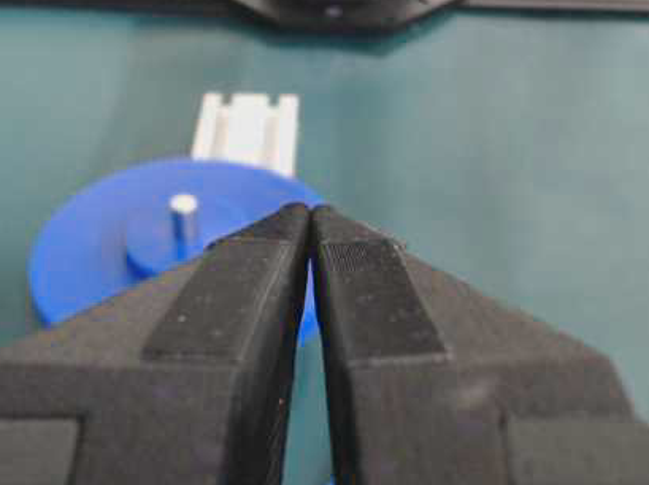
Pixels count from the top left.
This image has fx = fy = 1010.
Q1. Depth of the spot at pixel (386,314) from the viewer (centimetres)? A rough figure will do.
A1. 11 cm

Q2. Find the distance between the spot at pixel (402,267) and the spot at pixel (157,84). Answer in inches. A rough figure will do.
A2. 25 in

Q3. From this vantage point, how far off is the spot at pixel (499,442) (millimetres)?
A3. 86 mm

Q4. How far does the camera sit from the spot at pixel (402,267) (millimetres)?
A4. 126 mm

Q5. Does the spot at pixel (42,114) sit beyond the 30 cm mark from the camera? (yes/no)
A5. yes

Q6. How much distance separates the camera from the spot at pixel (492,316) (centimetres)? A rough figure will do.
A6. 11 cm

